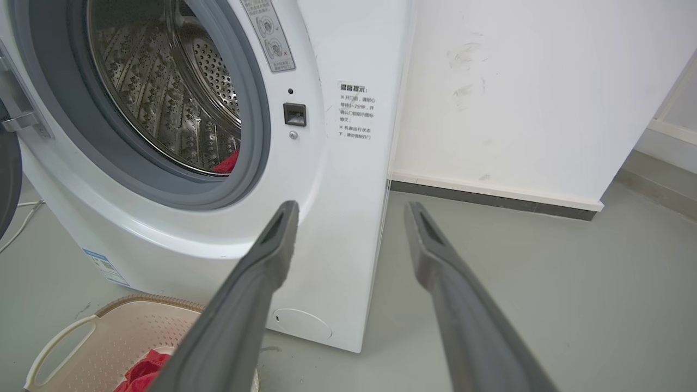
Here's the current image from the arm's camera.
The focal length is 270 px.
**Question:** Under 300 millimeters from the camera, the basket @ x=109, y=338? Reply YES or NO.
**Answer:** NO

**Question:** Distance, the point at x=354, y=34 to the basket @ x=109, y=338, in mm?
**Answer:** 608 millimeters

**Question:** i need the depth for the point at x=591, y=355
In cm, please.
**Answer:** 52.8 centimeters

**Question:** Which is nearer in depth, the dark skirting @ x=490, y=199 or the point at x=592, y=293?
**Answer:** the point at x=592, y=293

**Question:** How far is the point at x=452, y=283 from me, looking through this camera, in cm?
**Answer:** 7.4 centimeters

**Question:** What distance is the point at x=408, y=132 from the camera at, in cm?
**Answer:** 85.5 centimeters

